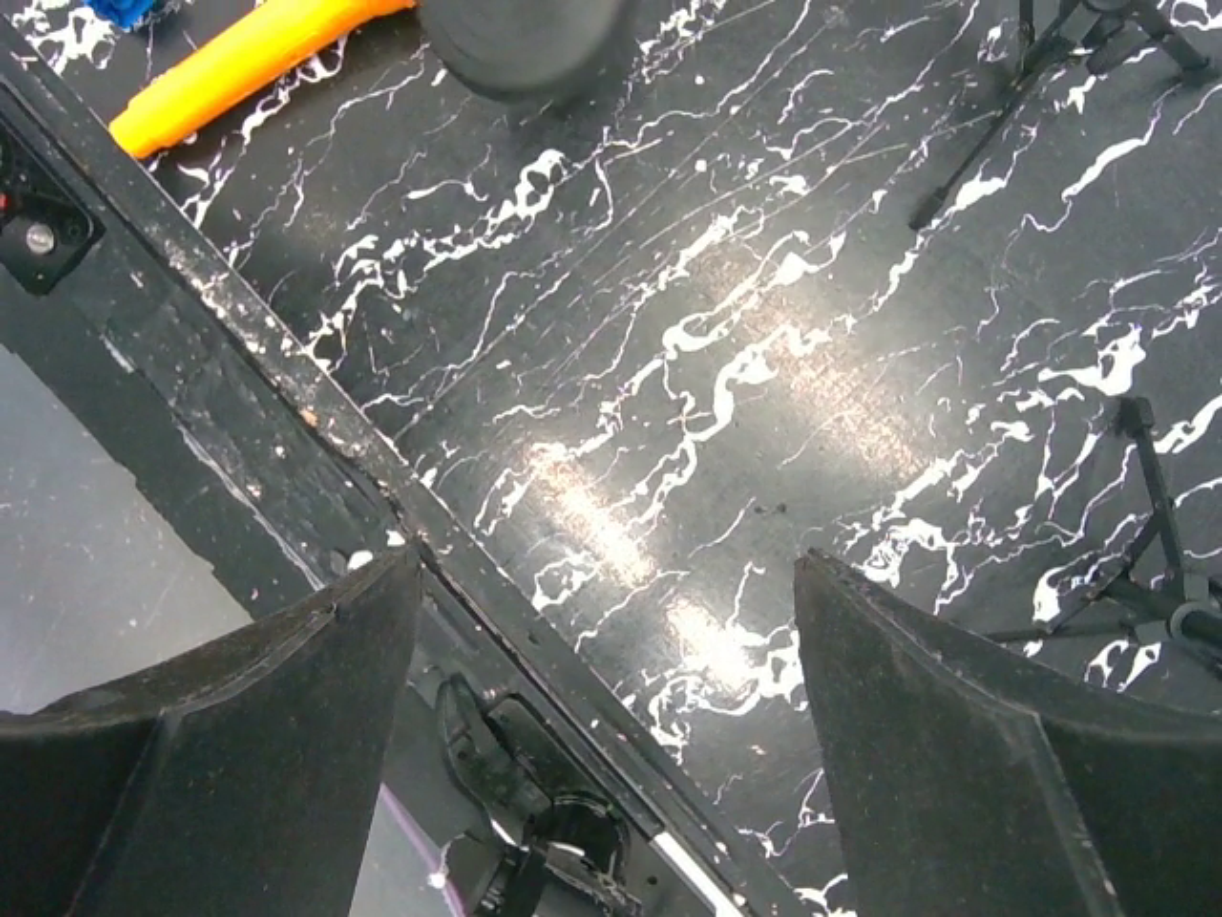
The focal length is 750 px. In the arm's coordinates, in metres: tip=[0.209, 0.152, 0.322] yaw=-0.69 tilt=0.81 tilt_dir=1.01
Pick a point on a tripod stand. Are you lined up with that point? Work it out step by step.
Tripod stand: pixel (1104, 33)
Where the gripper would land if lowered straight down: (681, 468)
Offset right in the image: about 0.195 m
Offset up in the image: about 0.204 m
Image right, in the arm's axes = (cos(yaw), sin(yaw)) = (cos(-0.69), sin(-0.69)) = (0.771, -0.637)
Image up, in the arm's axes = (-sin(yaw), cos(yaw)) = (0.637, 0.771)
Move = offset right * image right + offset up * image up = 0.195 * (0.771, -0.637) + 0.204 * (0.637, 0.771) = (0.280, 0.033) m
Goal = tip + move = (0.209, 0.152) + (0.280, 0.033) = (0.489, 0.185) m
Length of the move = sqrt(0.280^2 + 0.033^2) = 0.282 m
Lined up (within 0.02 m)? 0.282 >= 0.02, so no
